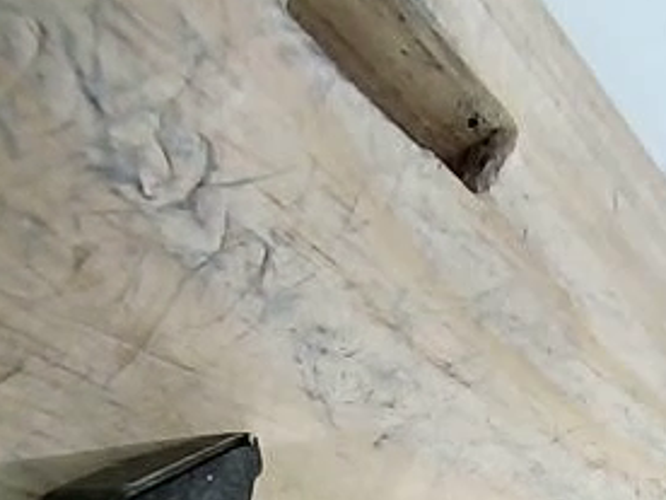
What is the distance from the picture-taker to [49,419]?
89 mm

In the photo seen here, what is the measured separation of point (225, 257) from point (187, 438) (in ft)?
0.077

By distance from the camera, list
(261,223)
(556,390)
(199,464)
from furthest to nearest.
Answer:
(556,390) > (261,223) > (199,464)

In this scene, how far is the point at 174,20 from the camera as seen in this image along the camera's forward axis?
0.311 ft

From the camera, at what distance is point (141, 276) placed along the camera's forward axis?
0.094 m

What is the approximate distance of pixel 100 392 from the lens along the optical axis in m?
0.092

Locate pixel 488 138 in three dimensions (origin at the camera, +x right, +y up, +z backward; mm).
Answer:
(25, 18, -123)

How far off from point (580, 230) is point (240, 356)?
2.68 inches

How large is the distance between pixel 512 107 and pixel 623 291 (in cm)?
4.5

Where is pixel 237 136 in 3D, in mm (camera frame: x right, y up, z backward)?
(-11, 13, -99)

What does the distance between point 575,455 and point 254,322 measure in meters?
0.072

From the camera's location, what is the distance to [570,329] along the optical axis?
13.1 cm

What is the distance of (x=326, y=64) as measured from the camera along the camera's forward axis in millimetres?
105

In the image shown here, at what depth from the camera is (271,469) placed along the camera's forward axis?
0.335 ft

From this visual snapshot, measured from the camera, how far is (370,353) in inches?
4.32

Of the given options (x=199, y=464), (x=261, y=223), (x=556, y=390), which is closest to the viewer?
(x=199, y=464)

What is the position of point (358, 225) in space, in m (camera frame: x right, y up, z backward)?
(0.004, 0.003, -0.108)

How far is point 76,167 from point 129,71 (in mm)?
12

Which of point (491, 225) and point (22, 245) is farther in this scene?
point (491, 225)

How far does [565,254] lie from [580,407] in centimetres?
3.0

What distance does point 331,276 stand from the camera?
0.106 metres

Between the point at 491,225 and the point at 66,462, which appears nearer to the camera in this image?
the point at 66,462

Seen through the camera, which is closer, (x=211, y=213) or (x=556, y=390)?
(x=211, y=213)
